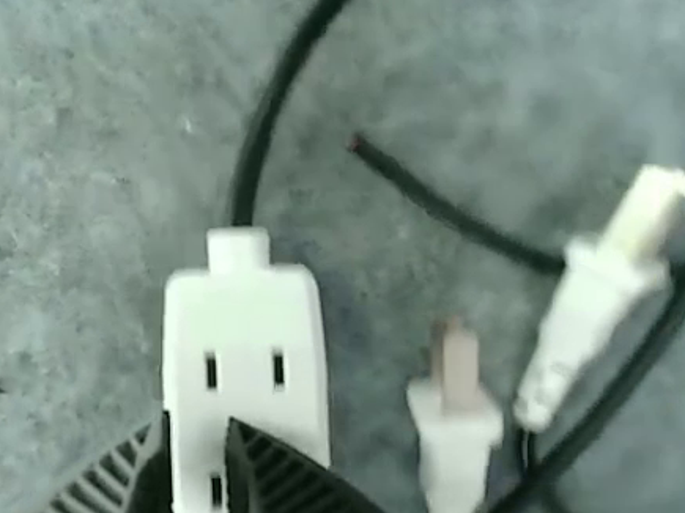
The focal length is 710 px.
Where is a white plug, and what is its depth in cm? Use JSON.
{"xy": [244, 357], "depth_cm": 11.9}
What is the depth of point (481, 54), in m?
0.136
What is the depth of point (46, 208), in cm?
13.3
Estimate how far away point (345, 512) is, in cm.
9.5
